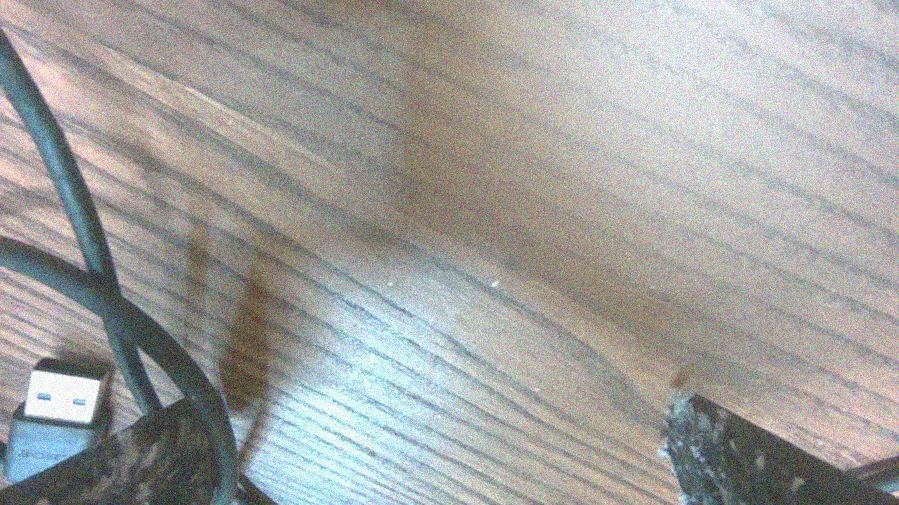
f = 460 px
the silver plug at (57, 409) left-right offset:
0.085 m left
